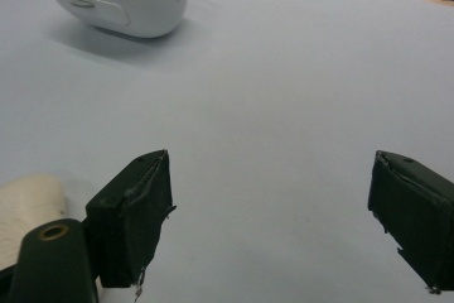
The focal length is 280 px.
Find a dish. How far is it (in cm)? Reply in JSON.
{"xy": [129, 14], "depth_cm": 23.2}
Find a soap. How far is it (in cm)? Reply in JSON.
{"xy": [14, 211], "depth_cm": 14.3}
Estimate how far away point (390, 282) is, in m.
0.15
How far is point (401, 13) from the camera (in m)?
0.31
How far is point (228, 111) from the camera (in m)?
0.23
